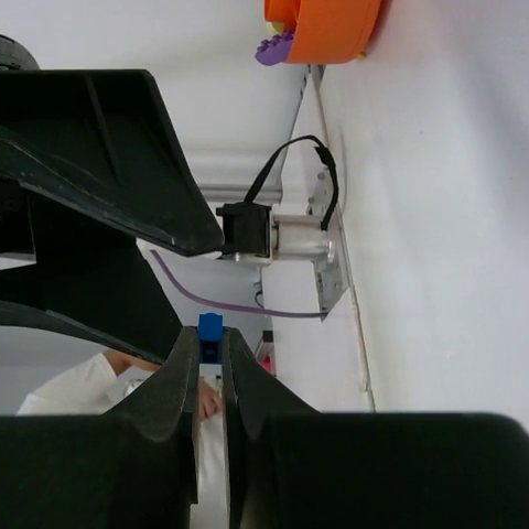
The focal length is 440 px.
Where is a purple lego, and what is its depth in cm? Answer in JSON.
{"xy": [272, 52], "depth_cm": 51.0}
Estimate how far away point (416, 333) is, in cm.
38.6
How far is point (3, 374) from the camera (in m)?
2.510
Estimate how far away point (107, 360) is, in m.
1.135
